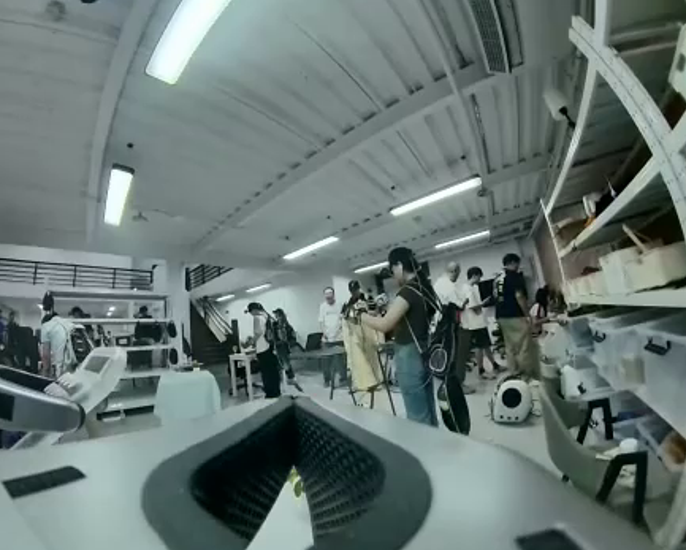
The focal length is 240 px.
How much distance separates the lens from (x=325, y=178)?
297.4cm

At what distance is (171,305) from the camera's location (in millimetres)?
3552

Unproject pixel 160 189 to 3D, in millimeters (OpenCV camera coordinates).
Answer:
(-2194, -1099, 2335)

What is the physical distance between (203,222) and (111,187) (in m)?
1.868

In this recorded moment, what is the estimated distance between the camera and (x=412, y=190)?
368.4 cm

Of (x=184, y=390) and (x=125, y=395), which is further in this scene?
(x=125, y=395)

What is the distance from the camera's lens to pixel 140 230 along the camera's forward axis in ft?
10.142

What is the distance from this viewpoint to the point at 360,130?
215.1 cm

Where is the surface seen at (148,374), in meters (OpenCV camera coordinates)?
(-2.898, 1.541, 2.711)

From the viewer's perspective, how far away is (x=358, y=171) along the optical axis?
9.783ft

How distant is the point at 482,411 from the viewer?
2.374 metres

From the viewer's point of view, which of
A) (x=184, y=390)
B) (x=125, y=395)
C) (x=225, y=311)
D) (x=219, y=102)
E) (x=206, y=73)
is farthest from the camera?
(x=225, y=311)

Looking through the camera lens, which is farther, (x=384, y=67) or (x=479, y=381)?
(x=479, y=381)

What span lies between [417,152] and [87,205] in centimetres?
398.7

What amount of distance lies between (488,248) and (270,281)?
5.008 meters

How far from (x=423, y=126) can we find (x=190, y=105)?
2.220 m

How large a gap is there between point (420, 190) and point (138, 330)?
497.7cm

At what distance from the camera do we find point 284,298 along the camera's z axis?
5010 mm

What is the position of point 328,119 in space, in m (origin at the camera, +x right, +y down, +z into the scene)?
(-0.087, -1.454, 2.044)

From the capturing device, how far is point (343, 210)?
3939mm

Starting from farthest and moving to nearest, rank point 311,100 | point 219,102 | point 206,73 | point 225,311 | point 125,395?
1. point 225,311
2. point 125,395
3. point 311,100
4. point 219,102
5. point 206,73

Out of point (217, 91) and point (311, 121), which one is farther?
point (311, 121)

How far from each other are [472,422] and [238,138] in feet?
12.050
